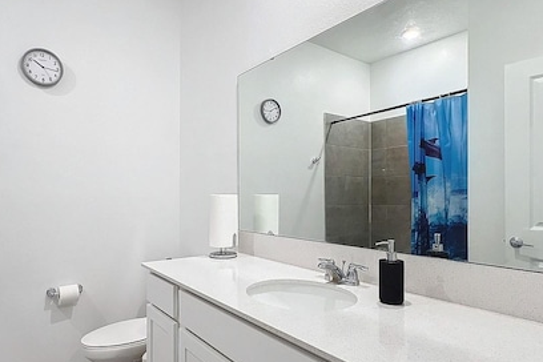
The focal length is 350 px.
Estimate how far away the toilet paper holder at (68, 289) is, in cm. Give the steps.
Opposite edges: (45, 292), (83, 288)
True span ≈ 23.4 cm
Span in the image = √((83 − 45)² + (292 − 288)²) = 38 px
Distance = focal length × true span / span in the image = 350 × 23.4 / 38 = 215.5 cm
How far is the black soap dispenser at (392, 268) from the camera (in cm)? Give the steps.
Opposite edges: (389, 239), (392, 305)
True span ≈ 20.5 cm
Span in the image = √((392 − 389)² + (305 − 239)²) = 66 px
Distance = focal length × true span / span in the image = 350 × 20.5 / 66 = 108.7 cm
